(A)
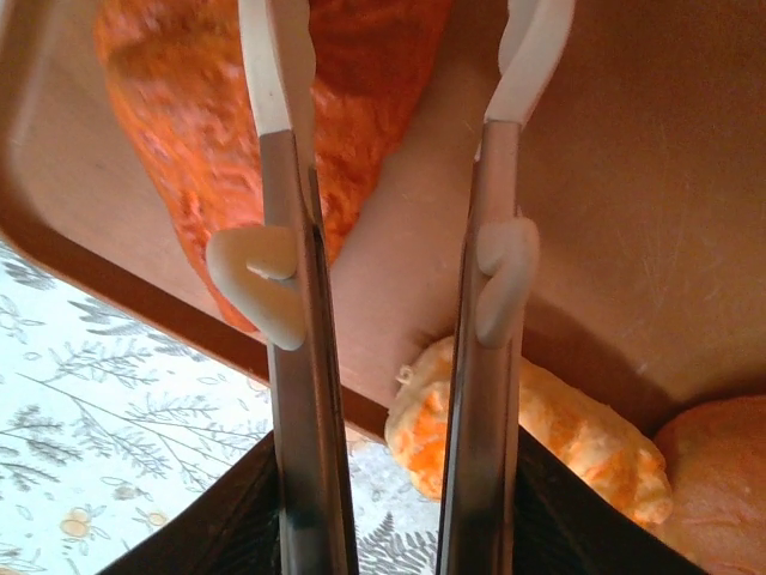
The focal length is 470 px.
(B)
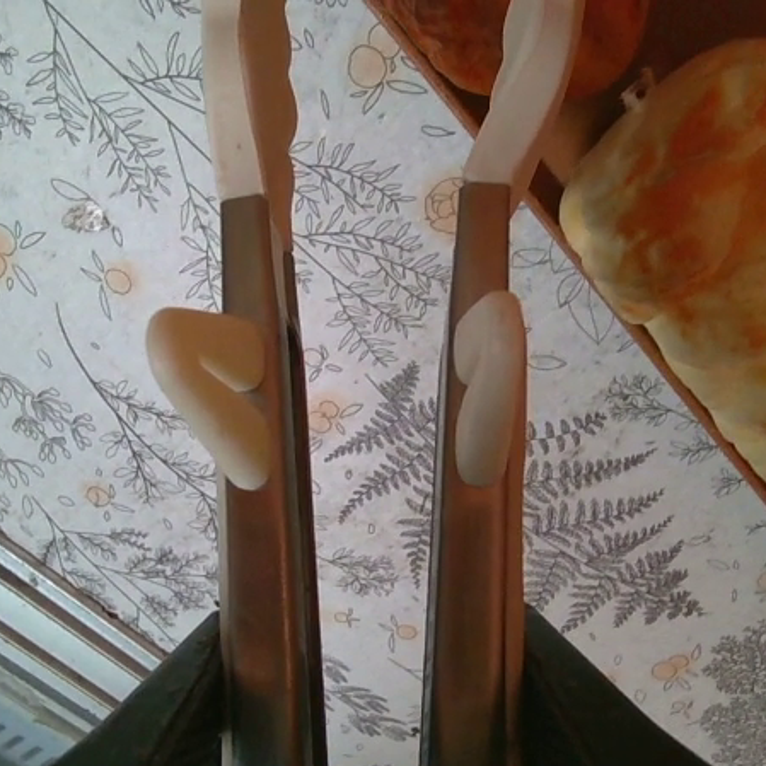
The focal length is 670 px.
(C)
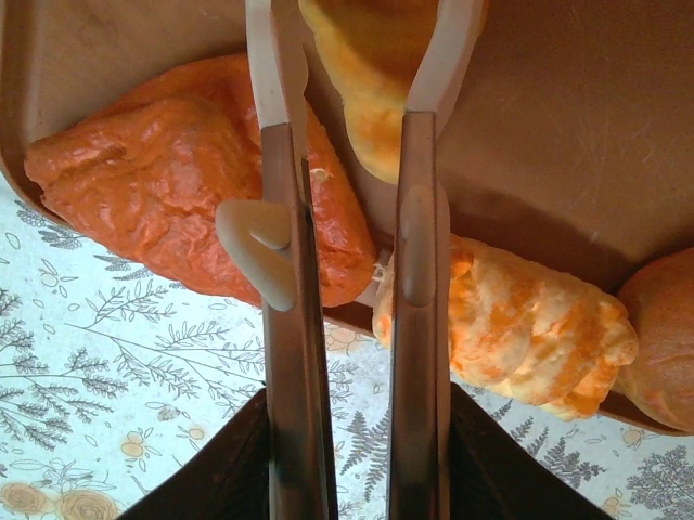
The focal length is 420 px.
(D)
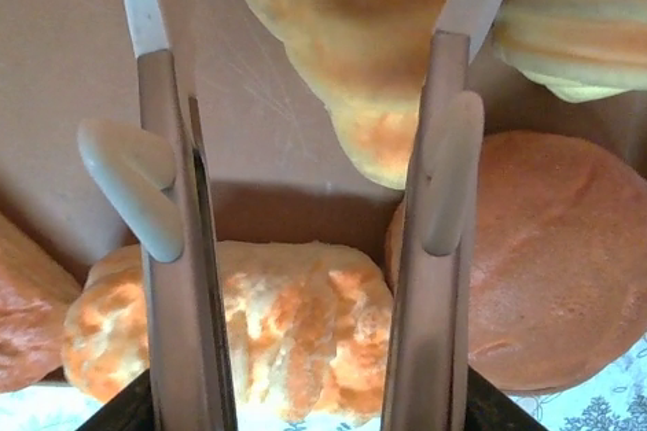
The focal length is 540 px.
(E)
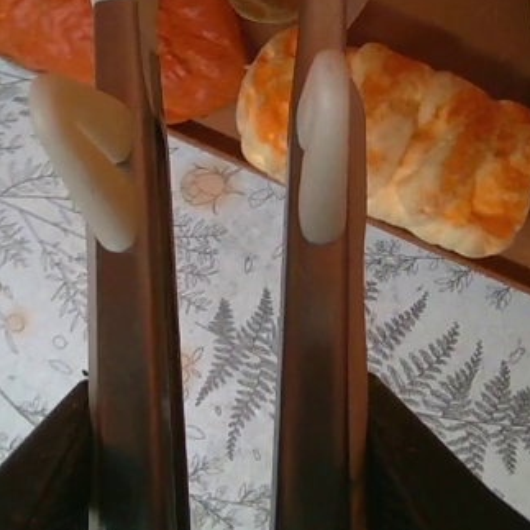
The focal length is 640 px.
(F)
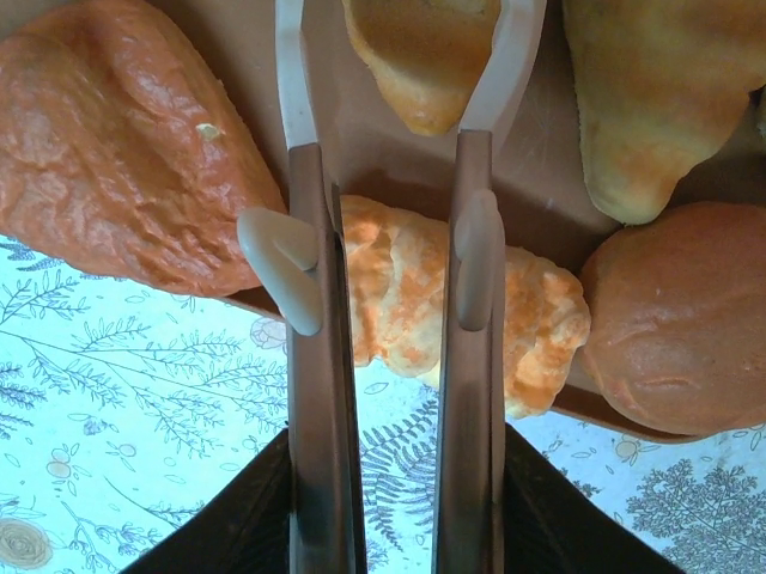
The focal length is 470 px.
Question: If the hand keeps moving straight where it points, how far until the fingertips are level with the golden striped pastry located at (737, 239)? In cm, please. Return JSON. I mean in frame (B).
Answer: {"result_cm": 6.9}

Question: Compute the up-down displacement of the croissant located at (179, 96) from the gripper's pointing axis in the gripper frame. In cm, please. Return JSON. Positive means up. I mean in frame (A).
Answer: {"up_cm": 6.3}

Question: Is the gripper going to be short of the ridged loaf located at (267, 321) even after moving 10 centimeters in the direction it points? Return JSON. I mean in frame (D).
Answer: {"result": false}

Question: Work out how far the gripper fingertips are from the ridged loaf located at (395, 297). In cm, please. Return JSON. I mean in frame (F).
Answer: {"result_cm": 6.5}

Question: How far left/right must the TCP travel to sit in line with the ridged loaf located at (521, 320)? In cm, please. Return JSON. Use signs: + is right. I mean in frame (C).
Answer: {"right_cm": 6.4}

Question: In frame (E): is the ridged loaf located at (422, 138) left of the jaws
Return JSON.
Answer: {"result": false}

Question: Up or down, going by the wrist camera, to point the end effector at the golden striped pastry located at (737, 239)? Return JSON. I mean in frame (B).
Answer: {"result": "up"}

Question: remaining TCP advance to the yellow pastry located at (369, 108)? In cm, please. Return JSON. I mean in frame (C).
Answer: {"result_cm": 7.2}

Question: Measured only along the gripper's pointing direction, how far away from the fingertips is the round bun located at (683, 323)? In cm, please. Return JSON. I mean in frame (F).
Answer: {"result_cm": 6.2}

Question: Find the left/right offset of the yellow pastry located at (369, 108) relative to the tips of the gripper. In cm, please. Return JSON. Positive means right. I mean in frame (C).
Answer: {"right_cm": 0.4}

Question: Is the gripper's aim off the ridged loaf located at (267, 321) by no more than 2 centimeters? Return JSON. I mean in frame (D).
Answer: {"result": false}

